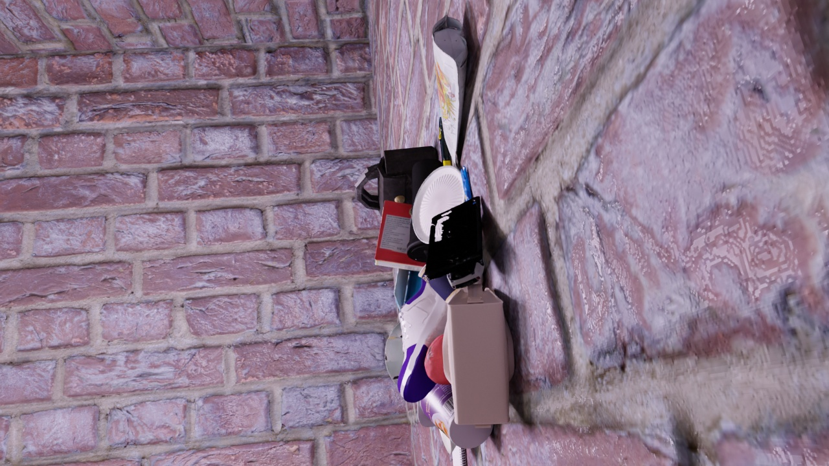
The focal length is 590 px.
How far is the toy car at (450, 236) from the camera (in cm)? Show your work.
Opposite edges: (469, 199), (455, 288)
Actual size across the view ≈ 14.2 cm
Size in the image = √((469 - 455)² + (288 - 199)²) = 90 px
Depth = focal length × actual size / size in the image = 590 × 14.2 / 90 = 93.1 cm
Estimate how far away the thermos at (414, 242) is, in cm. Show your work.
Opposite edges: (429, 159), (412, 259)
Actual size across the view ≈ 21.5 cm
Size in the image = √((429 - 412)² + (259 - 159)²) = 101 px
Depth = focal length × actual size / size in the image = 590 × 21.5 / 101 = 125.6 cm
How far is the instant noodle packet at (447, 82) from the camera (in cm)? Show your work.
Opposite edges: (448, 16), (458, 166)
Actual size across the view ≈ 27.1 cm
Size in the image = √((458 - 448)² + (166 - 16)²) = 150 px
Depth = focal length × actual size / size in the image = 590 × 27.1 / 150 = 106.6 cm
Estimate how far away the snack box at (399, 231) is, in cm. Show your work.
Opposite edges: (399, 202), (399, 268)
Actual size across the view ≈ 14.6 cm
Size in the image = 268 - 202 = 66 px
Depth = focal length × actual size / size in the image = 590 × 14.6 / 66 = 130.5 cm
